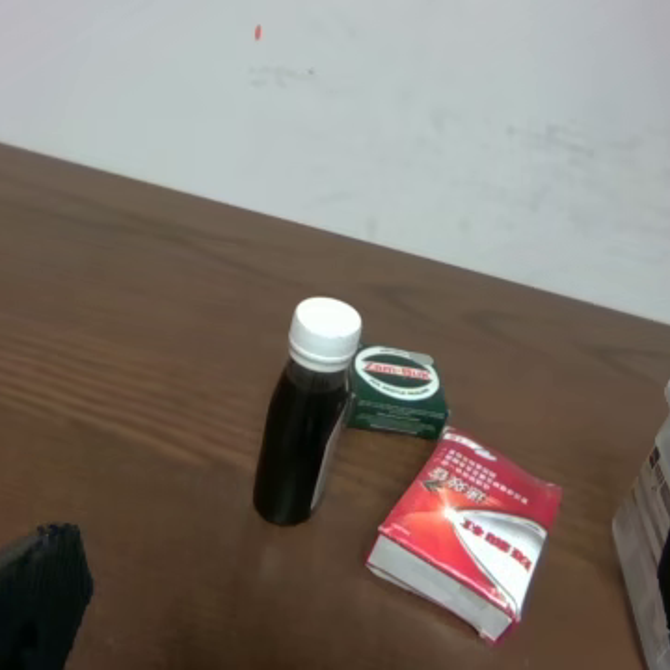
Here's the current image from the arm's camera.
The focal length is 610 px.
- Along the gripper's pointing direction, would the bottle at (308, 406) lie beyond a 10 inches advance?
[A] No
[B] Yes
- [A]
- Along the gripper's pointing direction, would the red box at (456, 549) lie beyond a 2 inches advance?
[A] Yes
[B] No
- [A]
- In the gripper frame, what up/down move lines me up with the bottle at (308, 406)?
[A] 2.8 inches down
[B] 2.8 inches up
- [A]
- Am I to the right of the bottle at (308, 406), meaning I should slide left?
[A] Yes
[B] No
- [A]
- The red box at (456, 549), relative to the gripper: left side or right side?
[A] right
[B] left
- [A]
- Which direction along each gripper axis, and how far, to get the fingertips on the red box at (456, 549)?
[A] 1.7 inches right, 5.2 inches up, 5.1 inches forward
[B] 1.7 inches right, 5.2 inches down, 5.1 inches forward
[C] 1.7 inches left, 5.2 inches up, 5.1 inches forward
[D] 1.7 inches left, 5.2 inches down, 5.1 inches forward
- [B]
